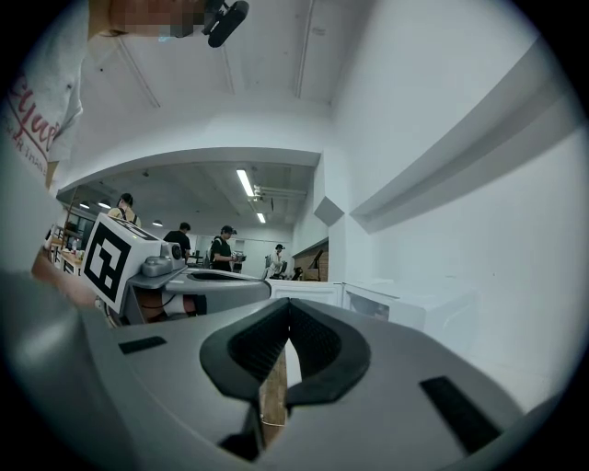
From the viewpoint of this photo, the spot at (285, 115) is 1372 mm away.
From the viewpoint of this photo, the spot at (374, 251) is 905 mm away.
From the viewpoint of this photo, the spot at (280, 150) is 1260 mm away.
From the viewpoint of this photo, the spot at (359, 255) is 945 mm away.
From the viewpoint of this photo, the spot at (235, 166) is 3309 mm away.
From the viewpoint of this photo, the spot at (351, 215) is 1018 mm away.
